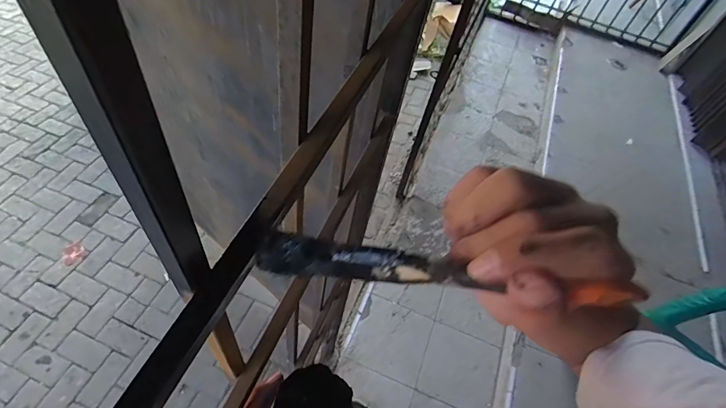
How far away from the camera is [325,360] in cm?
148.8

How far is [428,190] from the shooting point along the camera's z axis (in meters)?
2.09

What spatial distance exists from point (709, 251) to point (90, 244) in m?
2.86

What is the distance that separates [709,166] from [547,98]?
0.93 m

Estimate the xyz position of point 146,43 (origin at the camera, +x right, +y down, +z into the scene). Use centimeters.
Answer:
(-57.6, -42.9, 105.7)

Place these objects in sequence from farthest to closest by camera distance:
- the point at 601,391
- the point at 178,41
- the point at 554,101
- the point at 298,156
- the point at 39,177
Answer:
the point at 554,101 > the point at 39,177 > the point at 178,41 > the point at 601,391 > the point at 298,156

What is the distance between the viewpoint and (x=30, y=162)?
82.02 inches

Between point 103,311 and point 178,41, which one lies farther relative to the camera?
point 103,311

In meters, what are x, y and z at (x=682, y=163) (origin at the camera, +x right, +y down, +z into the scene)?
(1.681, -0.215, 2.090)

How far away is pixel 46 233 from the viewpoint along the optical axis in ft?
6.15

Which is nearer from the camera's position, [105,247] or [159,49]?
[159,49]

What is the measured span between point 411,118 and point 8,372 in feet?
7.49

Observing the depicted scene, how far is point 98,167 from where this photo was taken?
2.04 m

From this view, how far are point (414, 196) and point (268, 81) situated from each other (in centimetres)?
127.8

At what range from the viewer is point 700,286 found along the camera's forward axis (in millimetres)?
1745

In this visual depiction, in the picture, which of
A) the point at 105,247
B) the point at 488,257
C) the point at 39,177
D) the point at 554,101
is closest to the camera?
the point at 488,257

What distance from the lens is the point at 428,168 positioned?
209.6 cm

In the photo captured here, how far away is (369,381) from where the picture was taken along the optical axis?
150.7 centimetres

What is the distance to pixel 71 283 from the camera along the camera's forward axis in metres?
1.75

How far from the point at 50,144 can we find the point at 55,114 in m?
0.27

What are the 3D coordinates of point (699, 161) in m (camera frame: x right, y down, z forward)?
(1.782, -0.226, 2.102)

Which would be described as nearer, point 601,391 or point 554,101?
point 601,391

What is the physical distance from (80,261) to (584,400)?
2.08m
